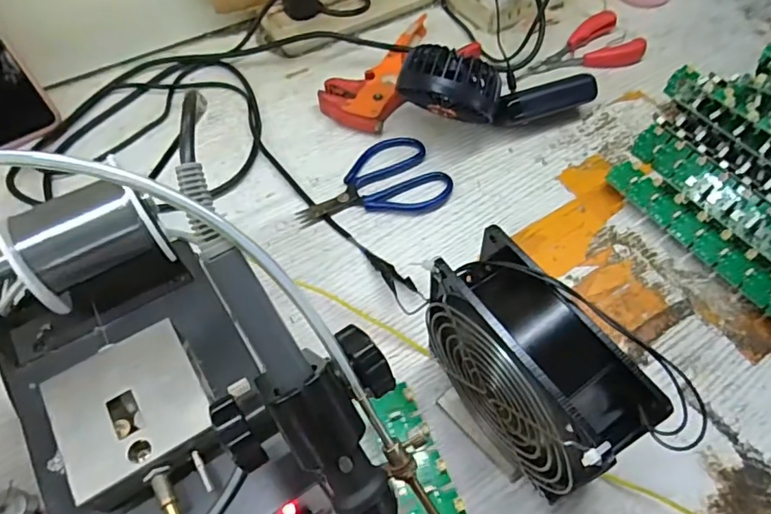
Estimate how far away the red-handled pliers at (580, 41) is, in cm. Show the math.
Edge pixels: (521, 72), (642, 59)
Real size parallel to the image plane ≈ 12.7 cm
Apparent size = √((642 - 521)² + (72 - 59)²) = 122 px
Focal length ≈ 520 px
Distance = focal length · real size / apparent size = 520 · 12.7 / 122 = 54.1 cm
